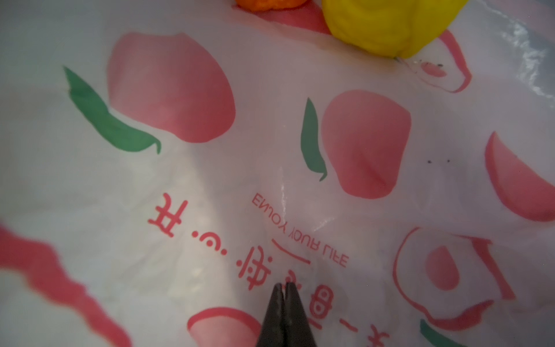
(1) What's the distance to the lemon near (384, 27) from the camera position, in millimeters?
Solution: 109 millimeters
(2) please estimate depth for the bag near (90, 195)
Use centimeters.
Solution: 10.0 centimeters
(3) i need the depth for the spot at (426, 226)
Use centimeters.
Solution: 11.6 centimeters
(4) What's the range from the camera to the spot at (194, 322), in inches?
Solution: 3.9 inches
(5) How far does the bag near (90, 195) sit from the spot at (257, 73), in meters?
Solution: 0.111 meters
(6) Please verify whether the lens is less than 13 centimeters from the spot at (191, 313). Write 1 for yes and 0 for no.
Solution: 1
